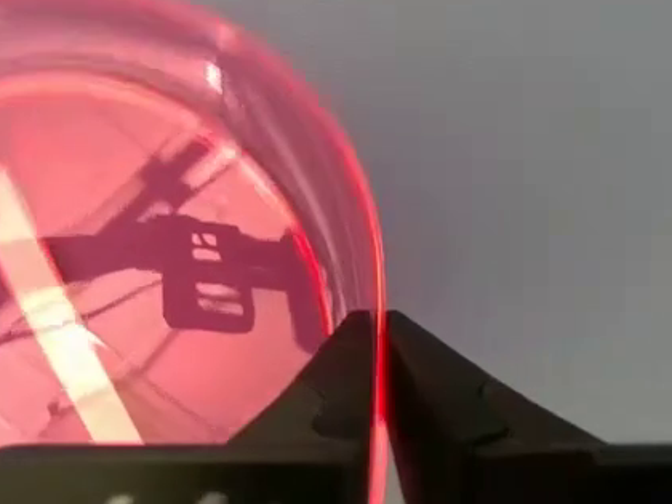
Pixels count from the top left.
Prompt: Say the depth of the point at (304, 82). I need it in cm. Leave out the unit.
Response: 11.1

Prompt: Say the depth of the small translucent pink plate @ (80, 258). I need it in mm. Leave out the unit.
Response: 125

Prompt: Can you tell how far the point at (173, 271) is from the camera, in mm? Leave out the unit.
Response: 127

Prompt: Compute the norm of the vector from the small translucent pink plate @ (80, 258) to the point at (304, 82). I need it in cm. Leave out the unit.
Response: 6.9

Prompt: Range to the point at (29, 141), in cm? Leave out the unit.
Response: 12.1

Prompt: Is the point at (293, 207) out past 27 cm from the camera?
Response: No.

